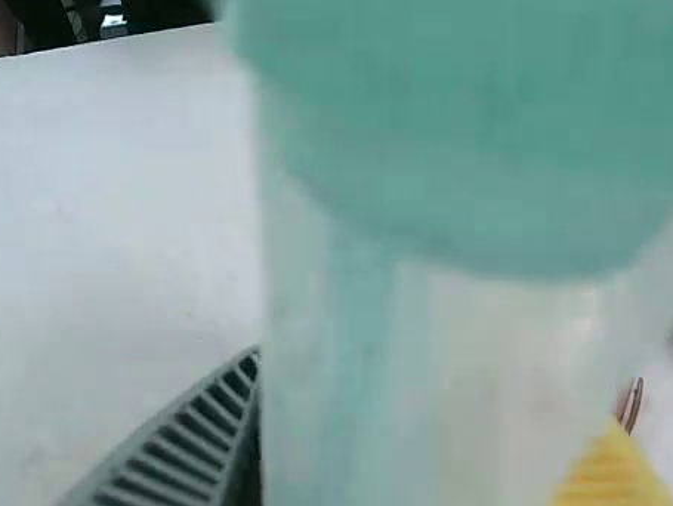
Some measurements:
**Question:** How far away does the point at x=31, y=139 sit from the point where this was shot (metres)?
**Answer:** 0.380

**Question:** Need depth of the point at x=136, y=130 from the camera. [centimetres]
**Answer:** 38.0

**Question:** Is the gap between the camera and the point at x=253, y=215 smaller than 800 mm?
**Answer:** yes

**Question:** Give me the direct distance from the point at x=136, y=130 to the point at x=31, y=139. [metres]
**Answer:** 0.060

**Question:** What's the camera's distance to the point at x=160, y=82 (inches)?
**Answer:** 16.2

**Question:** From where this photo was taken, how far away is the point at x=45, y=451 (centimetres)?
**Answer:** 25.2

